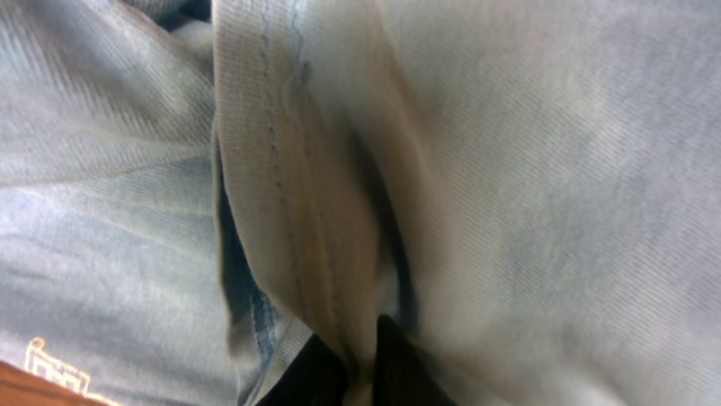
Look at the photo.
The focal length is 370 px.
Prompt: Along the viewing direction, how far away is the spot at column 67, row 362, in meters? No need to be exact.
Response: About 0.11 m.

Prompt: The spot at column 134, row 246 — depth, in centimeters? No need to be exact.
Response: About 11 cm.

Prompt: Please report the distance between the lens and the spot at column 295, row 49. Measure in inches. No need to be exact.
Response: About 3 in.

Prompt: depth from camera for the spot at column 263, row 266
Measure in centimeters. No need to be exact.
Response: About 9 cm.

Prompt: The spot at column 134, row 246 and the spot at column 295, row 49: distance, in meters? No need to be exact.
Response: About 0.08 m.

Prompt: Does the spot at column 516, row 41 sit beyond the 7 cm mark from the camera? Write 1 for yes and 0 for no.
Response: 1

